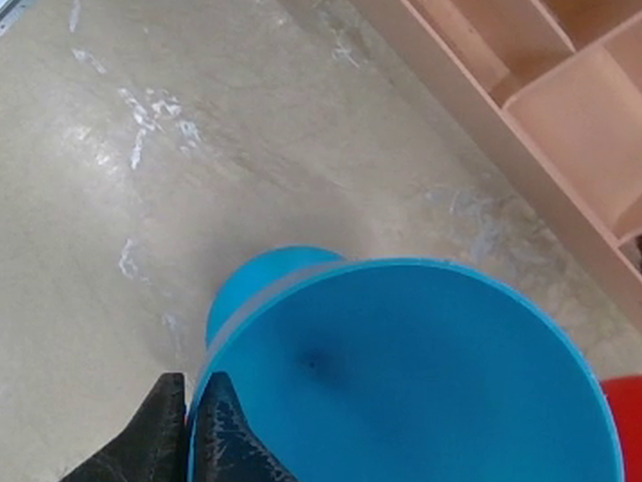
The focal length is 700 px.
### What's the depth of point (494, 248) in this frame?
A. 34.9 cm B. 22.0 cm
A

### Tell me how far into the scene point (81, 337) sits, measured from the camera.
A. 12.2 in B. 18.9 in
A

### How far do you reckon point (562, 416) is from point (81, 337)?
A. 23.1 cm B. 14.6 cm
A

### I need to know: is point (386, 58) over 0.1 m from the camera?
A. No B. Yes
B

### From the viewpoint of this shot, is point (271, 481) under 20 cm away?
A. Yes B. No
A

